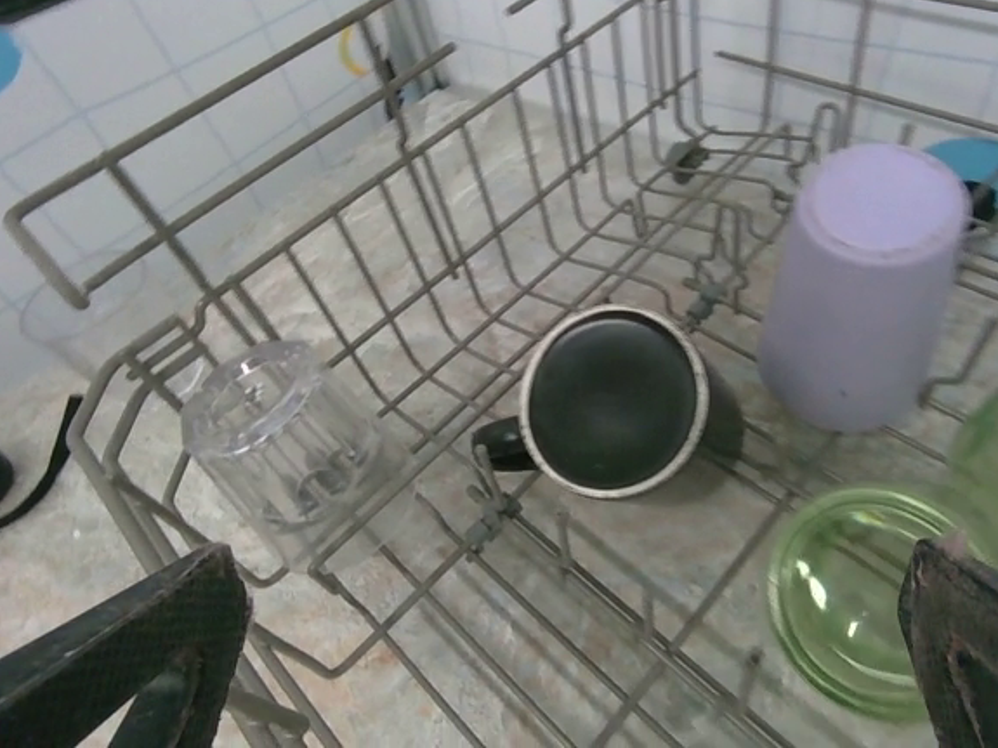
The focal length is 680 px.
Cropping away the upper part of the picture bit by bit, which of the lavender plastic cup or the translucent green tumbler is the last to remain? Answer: the translucent green tumbler
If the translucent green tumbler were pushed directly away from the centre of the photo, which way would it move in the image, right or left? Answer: right
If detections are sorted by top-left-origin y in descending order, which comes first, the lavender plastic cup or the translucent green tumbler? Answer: the translucent green tumbler
